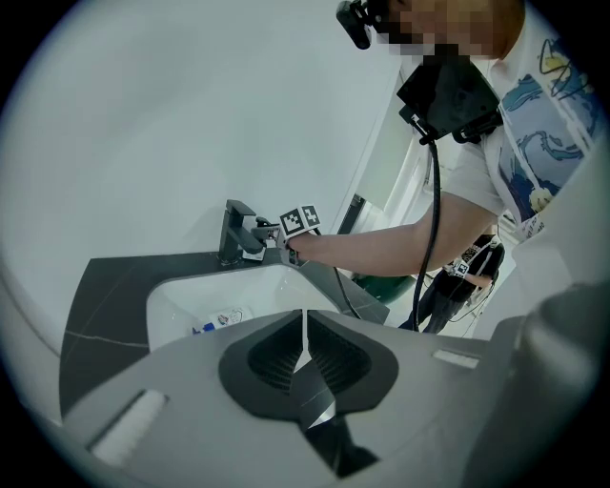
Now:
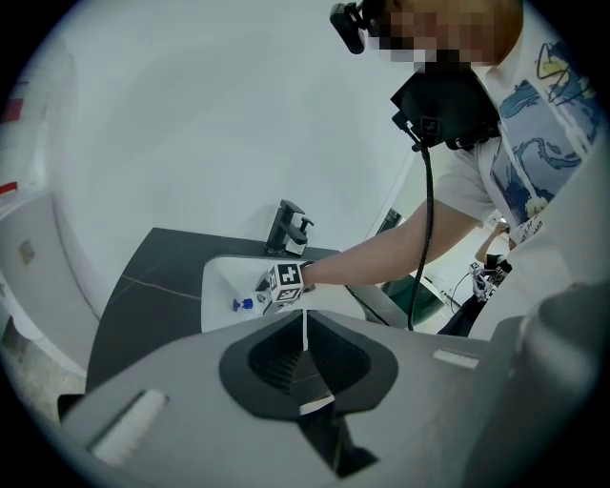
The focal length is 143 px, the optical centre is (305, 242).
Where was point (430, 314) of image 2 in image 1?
[404, 290]
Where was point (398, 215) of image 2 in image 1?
[362, 200]
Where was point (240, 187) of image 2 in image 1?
[175, 192]
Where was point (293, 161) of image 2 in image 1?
[237, 151]
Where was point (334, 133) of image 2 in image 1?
[285, 115]
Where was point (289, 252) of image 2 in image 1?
[247, 259]
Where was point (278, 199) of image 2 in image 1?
[224, 200]
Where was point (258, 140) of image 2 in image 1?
[191, 131]
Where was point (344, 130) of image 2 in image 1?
[298, 110]
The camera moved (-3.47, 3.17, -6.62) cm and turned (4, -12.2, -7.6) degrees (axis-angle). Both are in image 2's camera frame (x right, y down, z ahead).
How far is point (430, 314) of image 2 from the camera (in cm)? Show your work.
Same point in image 1: (404, 290)
Lens distortion: too large to triangulate
Depth ≈ 134.9 cm
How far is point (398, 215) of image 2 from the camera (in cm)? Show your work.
Same point in image 1: (362, 200)
Lens distortion: too large to triangulate
Depth ≈ 137.3 cm
